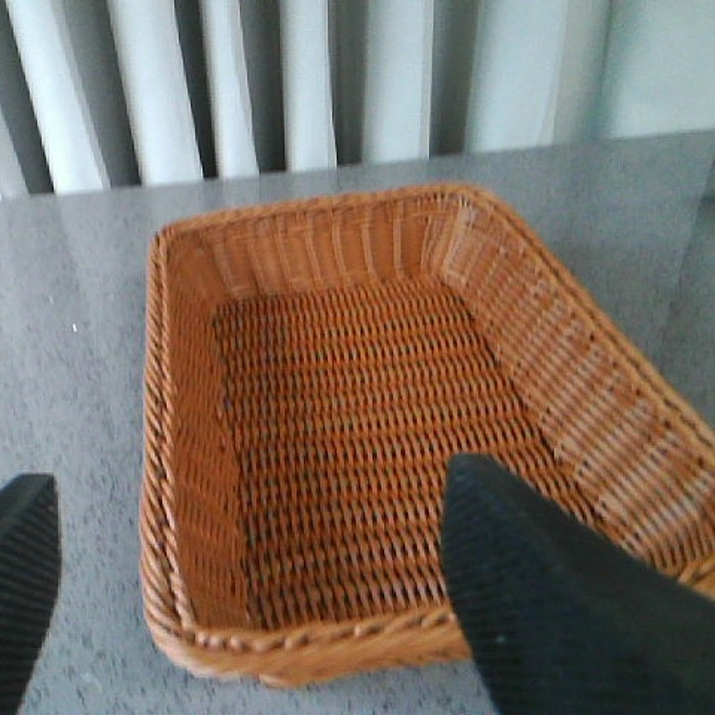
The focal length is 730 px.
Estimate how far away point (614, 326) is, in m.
0.378
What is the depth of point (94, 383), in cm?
47.6
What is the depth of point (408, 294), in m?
0.508
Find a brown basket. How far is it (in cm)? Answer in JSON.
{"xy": [343, 341], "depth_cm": 47.2}
